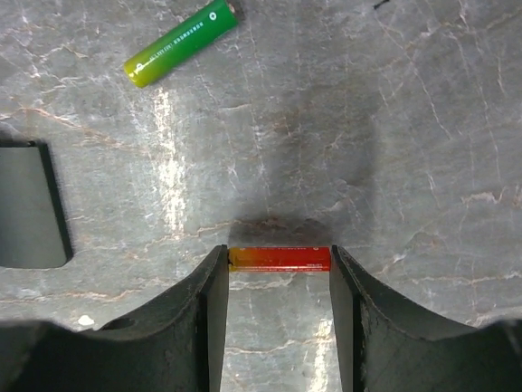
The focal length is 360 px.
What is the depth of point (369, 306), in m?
0.085
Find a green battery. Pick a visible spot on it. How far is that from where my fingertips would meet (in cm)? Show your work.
Where the fingertips would meet: pixel (279, 254), depth ≈ 14.9 cm
Green battery: pixel (215, 19), depth ≈ 11.6 cm
Ahead = object depth − fingertip depth = 11.6 − 14.9 = -3.3 cm
Right of the fingertips ≈ -2.1 cm
Down from the fingertips ≈ -8.1 cm
Straight-line distance = √(ahead² + right² + down²) = √((-3.3)² + (-2.1)² + (-8.1)²) = 9.0 cm
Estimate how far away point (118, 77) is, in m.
0.133
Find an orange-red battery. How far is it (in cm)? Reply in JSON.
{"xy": [243, 259], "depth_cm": 14.3}
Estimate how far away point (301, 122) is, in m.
0.137
